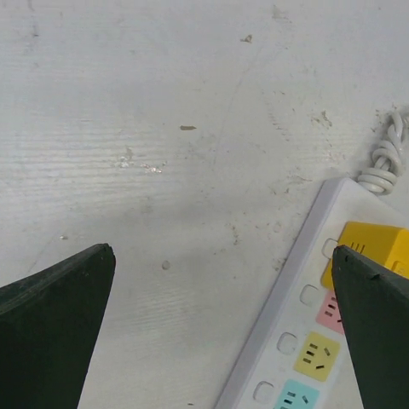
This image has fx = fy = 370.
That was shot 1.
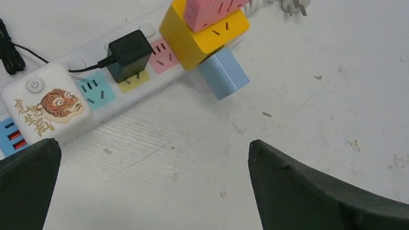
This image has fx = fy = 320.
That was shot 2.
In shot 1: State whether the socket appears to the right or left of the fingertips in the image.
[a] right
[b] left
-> [a] right
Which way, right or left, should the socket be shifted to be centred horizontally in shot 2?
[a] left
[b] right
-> [b] right
